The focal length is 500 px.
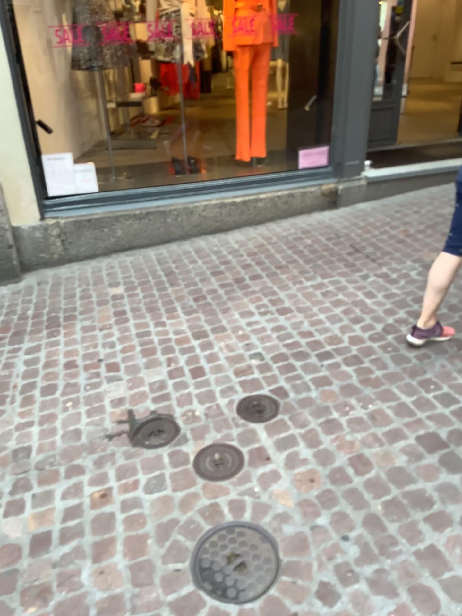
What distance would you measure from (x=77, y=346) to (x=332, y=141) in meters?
2.84

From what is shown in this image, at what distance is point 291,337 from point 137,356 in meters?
0.86

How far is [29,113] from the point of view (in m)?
3.54

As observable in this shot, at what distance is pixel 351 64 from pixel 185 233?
1.91m

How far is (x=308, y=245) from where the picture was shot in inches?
153

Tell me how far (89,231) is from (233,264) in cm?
118

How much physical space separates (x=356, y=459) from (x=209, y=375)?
2.86ft

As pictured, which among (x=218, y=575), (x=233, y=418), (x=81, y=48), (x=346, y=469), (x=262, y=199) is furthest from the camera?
(x=262, y=199)

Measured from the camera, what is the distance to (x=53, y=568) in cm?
168

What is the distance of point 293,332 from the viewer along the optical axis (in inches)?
112

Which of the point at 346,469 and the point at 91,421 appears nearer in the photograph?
the point at 346,469

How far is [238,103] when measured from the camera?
4.43 meters

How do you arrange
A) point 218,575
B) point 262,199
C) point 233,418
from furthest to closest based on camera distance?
point 262,199 → point 233,418 → point 218,575

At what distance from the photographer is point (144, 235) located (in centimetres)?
407

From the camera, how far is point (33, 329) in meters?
3.11

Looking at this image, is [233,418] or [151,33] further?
[151,33]

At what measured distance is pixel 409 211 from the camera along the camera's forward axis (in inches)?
170

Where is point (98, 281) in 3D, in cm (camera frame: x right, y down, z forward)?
(-95, -14, 363)

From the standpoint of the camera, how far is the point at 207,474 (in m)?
2.00

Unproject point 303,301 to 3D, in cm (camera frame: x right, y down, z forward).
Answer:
(46, 0, 314)

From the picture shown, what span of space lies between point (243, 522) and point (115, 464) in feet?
1.98

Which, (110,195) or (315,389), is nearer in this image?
(315,389)

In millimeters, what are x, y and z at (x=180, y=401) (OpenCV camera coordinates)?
(-237, 481, 2406)
